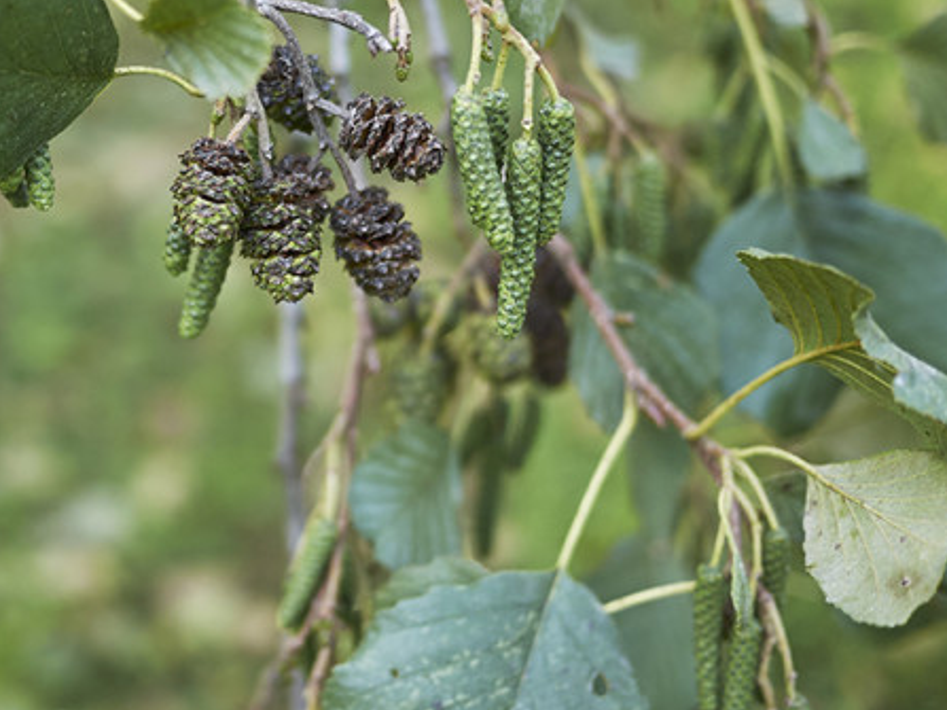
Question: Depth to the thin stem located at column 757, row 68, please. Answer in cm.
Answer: 29.9 cm.

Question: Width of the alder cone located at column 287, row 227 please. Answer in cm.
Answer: 1.1 cm.

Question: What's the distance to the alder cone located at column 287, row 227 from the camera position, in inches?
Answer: 8.4 in.

